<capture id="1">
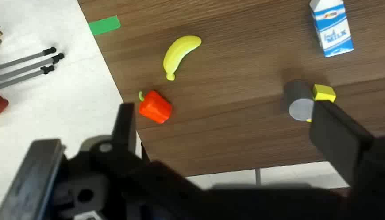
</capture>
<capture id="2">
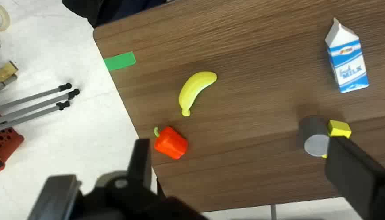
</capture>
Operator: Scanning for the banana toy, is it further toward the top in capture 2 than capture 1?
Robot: no
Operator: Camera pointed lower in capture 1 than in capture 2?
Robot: yes
